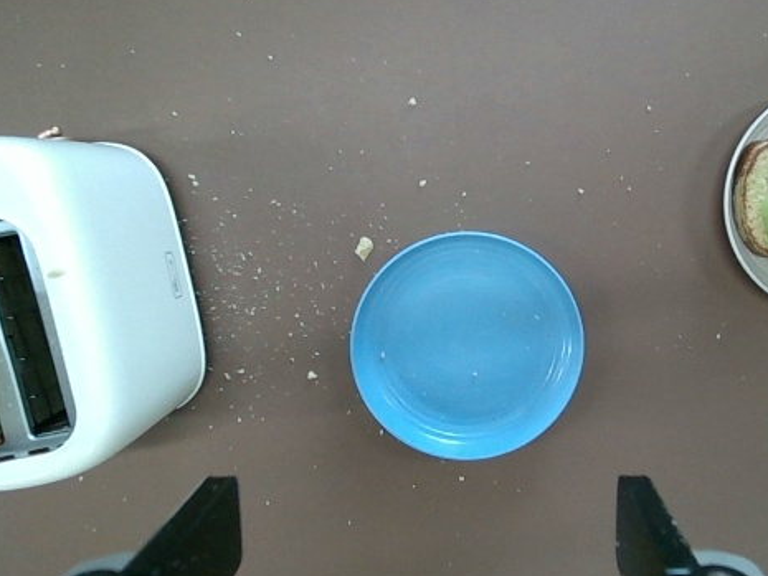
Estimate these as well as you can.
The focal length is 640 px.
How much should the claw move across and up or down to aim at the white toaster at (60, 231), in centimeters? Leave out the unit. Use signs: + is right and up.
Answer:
-24.0, 5.2
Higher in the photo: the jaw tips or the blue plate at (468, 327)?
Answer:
the blue plate at (468, 327)
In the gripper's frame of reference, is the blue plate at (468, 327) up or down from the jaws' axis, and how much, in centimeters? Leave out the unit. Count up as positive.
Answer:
-4.1
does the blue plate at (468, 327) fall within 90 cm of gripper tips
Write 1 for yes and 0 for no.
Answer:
1
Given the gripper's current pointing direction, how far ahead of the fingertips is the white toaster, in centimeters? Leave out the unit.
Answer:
22.7
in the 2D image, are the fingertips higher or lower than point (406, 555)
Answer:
higher
